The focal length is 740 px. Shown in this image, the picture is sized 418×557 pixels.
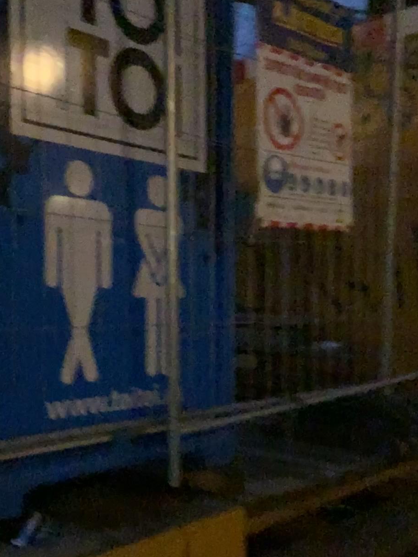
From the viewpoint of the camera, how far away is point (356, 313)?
4.31 metres

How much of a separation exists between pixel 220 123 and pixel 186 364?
83 centimetres

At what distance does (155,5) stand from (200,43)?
21 centimetres

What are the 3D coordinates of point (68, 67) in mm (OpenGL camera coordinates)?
(-392, 588, -2093)

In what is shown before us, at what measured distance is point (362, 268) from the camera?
4287 mm

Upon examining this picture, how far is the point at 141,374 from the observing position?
2293mm

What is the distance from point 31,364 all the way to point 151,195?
68 cm

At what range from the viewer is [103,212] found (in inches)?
85.4

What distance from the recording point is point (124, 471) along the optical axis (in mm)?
2598

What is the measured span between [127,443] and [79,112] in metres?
1.01

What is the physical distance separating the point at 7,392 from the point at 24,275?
0.32 meters

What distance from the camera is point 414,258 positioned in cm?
401

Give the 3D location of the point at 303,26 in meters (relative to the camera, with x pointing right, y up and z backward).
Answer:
(0.35, 0.92, -2.79)

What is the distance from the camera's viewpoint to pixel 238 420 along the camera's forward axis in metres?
2.52

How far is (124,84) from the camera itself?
226cm

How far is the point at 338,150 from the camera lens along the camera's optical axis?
9.84 ft

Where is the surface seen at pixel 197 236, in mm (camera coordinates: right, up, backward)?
(-40, 136, -2447)
